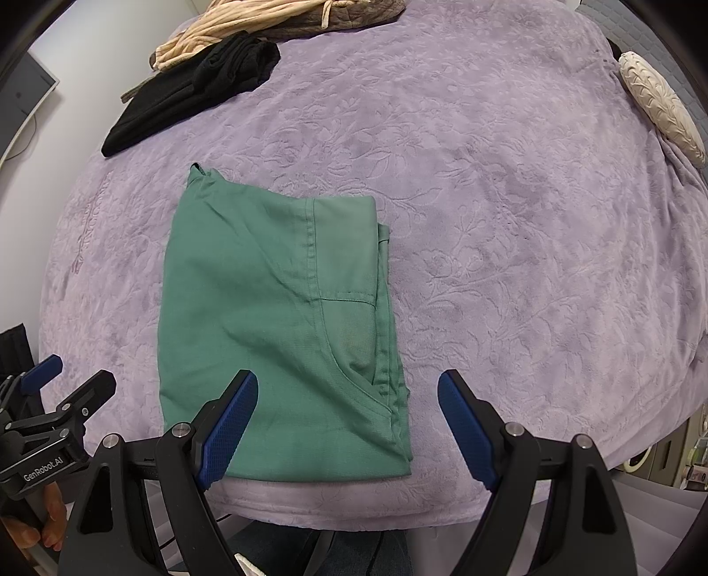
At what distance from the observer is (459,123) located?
0.993ft

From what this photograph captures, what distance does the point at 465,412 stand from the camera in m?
0.08

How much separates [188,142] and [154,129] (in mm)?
152

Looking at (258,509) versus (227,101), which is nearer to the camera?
(258,509)

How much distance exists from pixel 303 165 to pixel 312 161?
0.49 inches

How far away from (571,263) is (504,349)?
5.70 inches

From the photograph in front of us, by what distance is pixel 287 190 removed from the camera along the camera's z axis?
0.975 feet

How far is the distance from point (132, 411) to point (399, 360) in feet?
1.09

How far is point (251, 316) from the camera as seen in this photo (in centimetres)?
21.9

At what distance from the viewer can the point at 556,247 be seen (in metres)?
0.24

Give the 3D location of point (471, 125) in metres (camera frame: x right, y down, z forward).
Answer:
(0.177, -0.251, 0.300)

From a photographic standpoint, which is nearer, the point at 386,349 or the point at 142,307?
the point at 386,349

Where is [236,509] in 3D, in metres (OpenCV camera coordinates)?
(-0.123, 0.230, 0.220)

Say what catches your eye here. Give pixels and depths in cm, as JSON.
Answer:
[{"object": "lilac blanket", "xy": [508, 231], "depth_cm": 25.8}]

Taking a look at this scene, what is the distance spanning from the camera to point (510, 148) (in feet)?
0.93

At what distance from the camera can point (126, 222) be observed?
31.9 centimetres

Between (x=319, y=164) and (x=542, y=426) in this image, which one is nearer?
(x=542, y=426)

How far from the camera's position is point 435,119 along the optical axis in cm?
30.8
